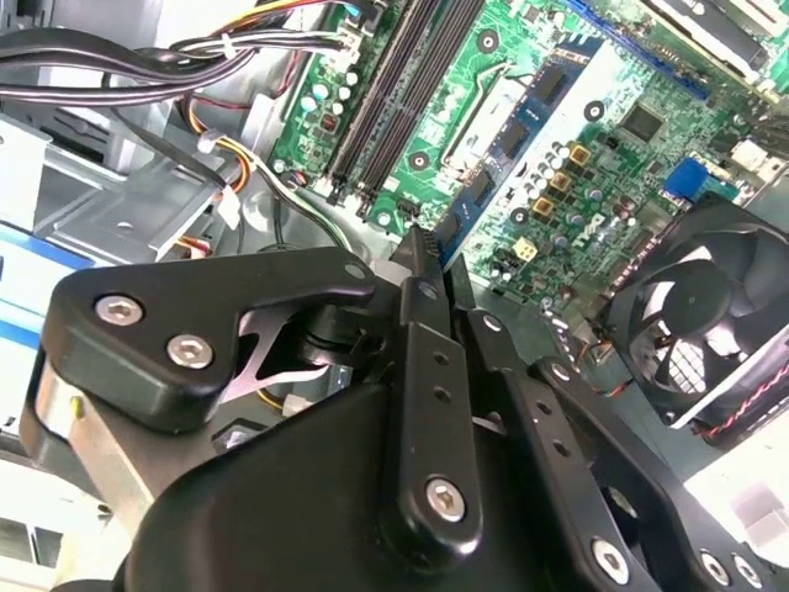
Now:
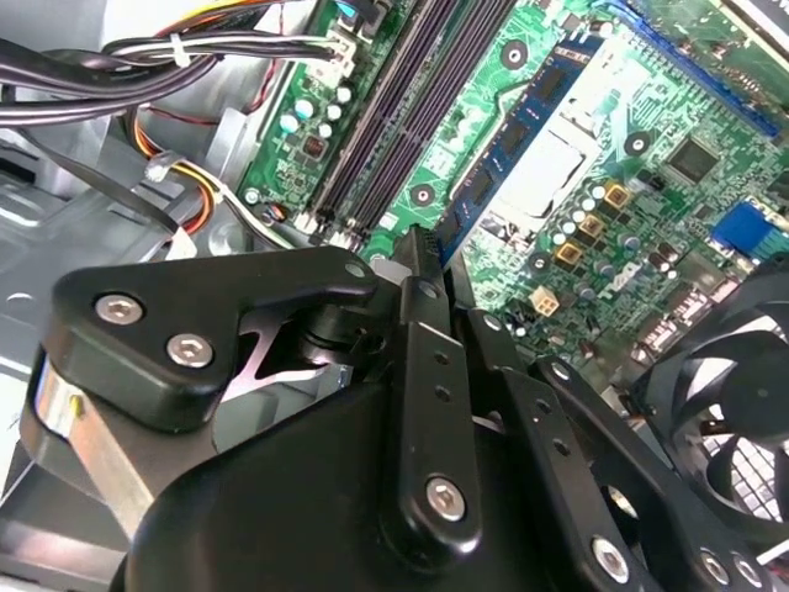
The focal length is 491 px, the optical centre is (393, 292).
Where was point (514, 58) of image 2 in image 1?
[488, 44]
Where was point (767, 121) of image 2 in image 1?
[697, 87]
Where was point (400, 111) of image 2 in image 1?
[397, 91]
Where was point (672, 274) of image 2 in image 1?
[632, 221]
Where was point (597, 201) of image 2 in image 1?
[564, 161]
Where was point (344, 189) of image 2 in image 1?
[354, 157]
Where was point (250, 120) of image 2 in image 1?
[277, 103]
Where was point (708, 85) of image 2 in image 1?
[647, 60]
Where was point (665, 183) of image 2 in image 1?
[619, 142]
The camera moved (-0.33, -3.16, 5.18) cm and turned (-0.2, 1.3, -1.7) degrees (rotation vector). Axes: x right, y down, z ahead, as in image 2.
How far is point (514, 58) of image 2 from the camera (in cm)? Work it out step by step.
In image 1: (488, 44)
Lens distortion: small
Without the rotation = (488, 44) rotated by (0.2, -1.3, 1.7) degrees = (484, 46)
Parallax in x = 484 − 514 = -30 px
Pixels from centre = 484 − 393 = 91 px
Depth = (focal length × move right − pixels from centre × move ahead) / parallax = (491 × (-0.33) − 91 × 5.18) / (-30) = (-162.03 − 471.38) / (-30) = -633.41 / (-30) = 21.1 cm
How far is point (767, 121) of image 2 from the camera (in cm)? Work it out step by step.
In image 1: (697, 87)
Lens distortion: small
Without the rotation = (697, 87) rotated by (0.2, -1.3, 1.7) degrees = (688, 97)
Parallax in x = 688 − 767 = -79 px
Pixels from centre = 688 − 393 = 295 px
Depth = (focal length × move right − pixels from centre × move ahead) / parallax = (491 × (-0.33) − 295 × 5.18) / (-79) = (-162.03 − 1528.1) / (-79) = -1690.13 / (-79) = 21.4 cm
